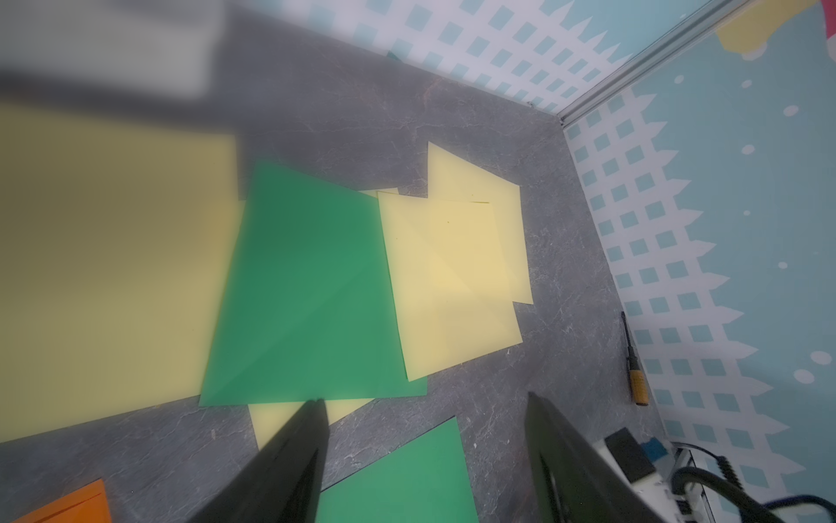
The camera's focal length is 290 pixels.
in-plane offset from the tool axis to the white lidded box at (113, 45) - Left by 18.8cm, then up by 11.4cm
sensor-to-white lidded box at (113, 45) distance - 17.7cm
